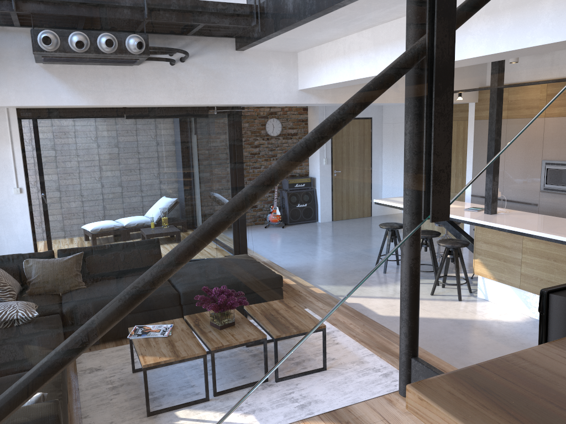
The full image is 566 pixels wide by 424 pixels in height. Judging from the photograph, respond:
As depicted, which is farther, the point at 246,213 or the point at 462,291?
the point at 462,291

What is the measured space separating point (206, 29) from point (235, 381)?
0.34 m

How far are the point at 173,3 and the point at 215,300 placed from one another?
271mm

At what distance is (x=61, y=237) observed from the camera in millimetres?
410

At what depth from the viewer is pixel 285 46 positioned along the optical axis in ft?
1.53

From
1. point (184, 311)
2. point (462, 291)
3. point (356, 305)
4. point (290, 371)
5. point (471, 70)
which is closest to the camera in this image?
point (184, 311)

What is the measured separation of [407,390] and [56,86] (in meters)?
0.44

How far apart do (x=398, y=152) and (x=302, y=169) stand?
121 mm

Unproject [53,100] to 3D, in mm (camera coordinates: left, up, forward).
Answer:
(183, 96, 392)

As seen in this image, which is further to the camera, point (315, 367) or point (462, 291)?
point (462, 291)

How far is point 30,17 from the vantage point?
1.24 ft

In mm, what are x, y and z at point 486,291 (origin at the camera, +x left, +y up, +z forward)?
(-2263, -800, 5461)

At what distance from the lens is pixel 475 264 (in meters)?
5.46

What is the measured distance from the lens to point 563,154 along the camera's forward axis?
20.5ft

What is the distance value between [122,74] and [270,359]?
31 centimetres

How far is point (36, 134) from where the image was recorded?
39 cm

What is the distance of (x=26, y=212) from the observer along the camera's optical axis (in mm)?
396

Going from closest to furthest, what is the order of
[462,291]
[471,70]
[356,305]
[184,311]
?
[184,311]
[471,70]
[356,305]
[462,291]

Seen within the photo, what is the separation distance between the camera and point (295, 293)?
1.69 feet

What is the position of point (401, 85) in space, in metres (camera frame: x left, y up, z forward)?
(-0.13, 0.14, 0.53)

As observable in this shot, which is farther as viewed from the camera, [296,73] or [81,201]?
[296,73]

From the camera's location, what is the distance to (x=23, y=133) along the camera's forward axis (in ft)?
1.27

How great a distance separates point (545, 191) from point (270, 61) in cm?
700
